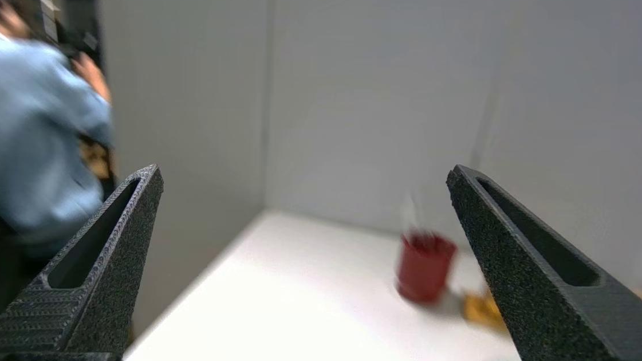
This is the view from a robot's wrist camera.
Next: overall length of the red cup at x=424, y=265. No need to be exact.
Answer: 11 cm
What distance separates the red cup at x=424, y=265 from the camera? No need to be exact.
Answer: 53 cm
